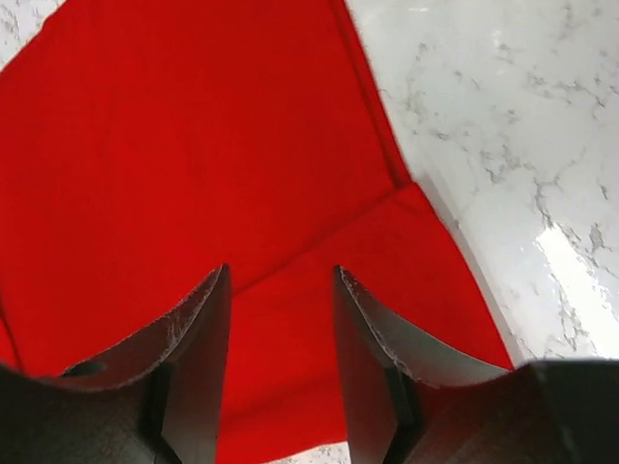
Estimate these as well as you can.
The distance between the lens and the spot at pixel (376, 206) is 25.8 centimetres.
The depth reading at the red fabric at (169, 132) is 31.0 centimetres.
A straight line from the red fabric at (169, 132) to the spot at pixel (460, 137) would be 18.8 centimetres long.
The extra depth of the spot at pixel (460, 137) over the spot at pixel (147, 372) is 17.0 centimetres.
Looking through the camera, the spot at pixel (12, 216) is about 38.0 centimetres away.
